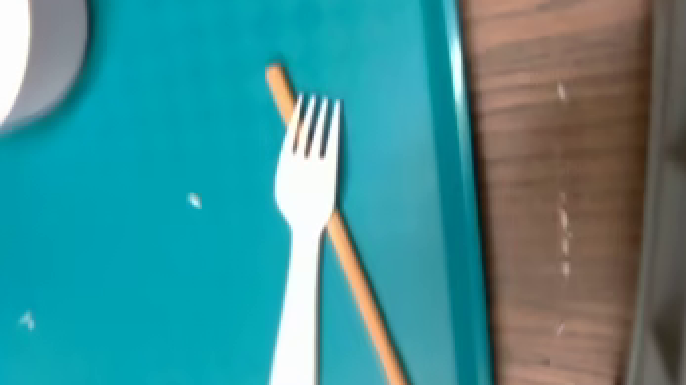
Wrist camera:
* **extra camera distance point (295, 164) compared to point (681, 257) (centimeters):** 13
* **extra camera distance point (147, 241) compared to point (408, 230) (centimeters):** 5
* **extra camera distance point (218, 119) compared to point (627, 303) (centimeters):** 5
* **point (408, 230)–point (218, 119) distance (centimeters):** 10
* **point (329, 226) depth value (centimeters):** 27
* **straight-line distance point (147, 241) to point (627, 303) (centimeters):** 22
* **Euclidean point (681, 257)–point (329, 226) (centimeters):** 15
